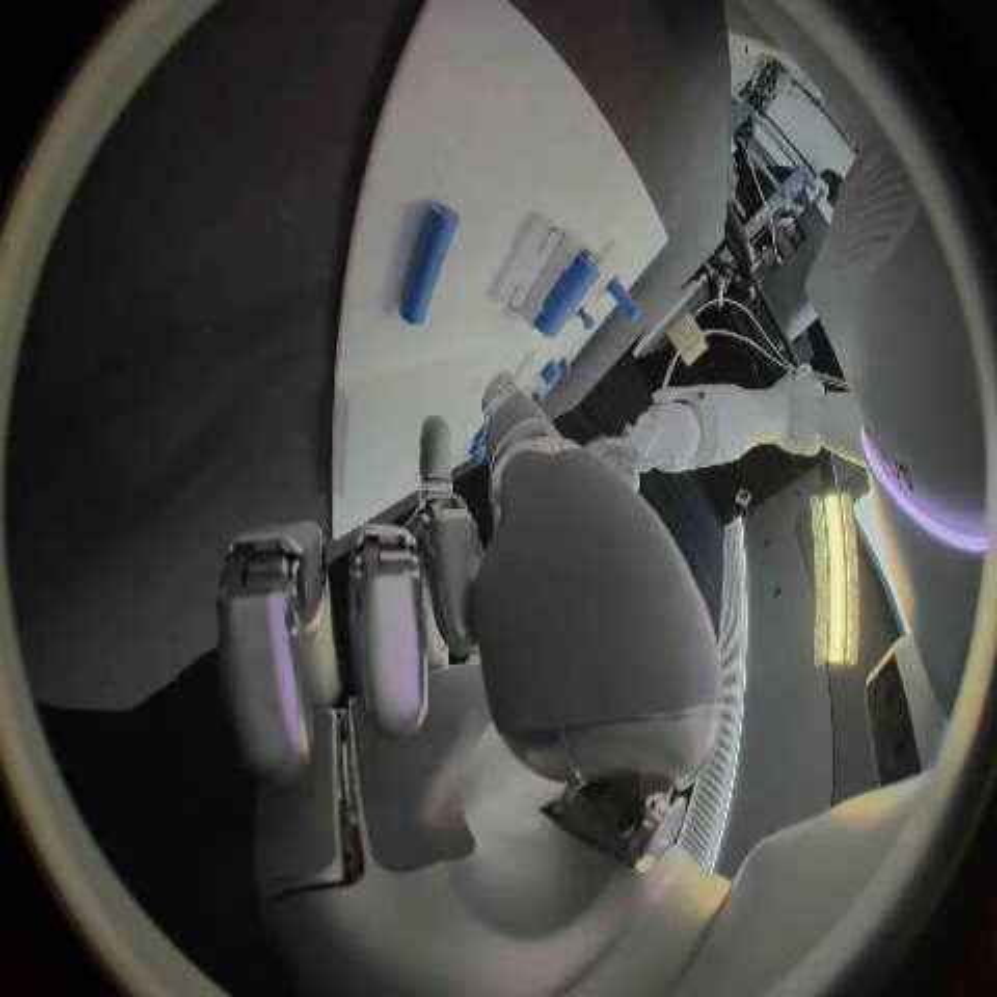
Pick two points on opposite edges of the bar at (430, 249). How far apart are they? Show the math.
Physical size ≈ 4.9 cm
Opposite edges: (407, 321), (444, 206)
Apparent size = √((444 - 407)² + (321 - 206)²) = 121 px
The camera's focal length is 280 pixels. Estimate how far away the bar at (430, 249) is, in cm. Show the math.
Depth = focal length × physical size / apparent size = 280 × 4.9 / 121 = 11.3 cm
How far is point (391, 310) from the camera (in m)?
0.13
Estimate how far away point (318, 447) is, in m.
0.18
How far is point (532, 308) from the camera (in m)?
0.20
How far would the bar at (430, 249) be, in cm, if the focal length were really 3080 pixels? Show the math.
Depth = focal length × physical size / apparent size = 3080 × 4.9 / 121 = 124.7 cm
